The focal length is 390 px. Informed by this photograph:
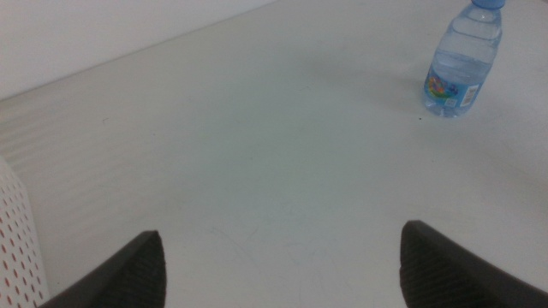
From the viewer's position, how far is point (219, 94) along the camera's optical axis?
0.558 metres

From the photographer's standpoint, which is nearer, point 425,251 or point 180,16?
point 425,251

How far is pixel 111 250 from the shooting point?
408 millimetres

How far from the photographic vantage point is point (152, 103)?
55.2 centimetres

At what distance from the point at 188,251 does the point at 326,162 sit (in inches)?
7.41

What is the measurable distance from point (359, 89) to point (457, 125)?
0.136 metres

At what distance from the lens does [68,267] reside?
15.66 inches

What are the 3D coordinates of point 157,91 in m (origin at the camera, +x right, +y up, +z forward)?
(-0.169, 0.090, 0.568)

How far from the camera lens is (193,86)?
571 mm

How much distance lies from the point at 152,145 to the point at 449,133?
377 millimetres

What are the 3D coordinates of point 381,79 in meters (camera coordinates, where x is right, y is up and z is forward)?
(0.156, 0.108, 0.561)

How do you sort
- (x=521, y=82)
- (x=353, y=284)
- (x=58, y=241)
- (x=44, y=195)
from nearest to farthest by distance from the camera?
1. (x=353, y=284)
2. (x=58, y=241)
3. (x=44, y=195)
4. (x=521, y=82)

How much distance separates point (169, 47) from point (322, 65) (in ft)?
0.828

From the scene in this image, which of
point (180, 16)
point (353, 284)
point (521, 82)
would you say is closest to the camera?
point (353, 284)

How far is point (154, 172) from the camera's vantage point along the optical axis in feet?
1.547

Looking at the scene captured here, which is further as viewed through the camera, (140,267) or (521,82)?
(521,82)

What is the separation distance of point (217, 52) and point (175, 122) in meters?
0.161

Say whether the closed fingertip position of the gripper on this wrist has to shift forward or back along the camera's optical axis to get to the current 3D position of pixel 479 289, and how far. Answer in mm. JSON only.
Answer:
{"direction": "back", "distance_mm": 40}

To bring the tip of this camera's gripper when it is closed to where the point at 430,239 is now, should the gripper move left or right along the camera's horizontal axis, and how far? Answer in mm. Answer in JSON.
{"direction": "right", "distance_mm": 37}

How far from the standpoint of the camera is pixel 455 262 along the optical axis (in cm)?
9.0

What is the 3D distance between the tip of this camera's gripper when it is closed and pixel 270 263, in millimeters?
283

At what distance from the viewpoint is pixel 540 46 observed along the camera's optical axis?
1.927 feet

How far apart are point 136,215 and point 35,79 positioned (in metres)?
0.297

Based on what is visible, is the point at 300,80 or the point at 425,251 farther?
the point at 300,80

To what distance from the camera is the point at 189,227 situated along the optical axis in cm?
42.1

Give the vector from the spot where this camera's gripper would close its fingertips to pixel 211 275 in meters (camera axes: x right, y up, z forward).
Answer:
(-0.065, -0.089, 0.266)

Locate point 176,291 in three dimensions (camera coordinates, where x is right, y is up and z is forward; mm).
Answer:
(-94, -133, 377)
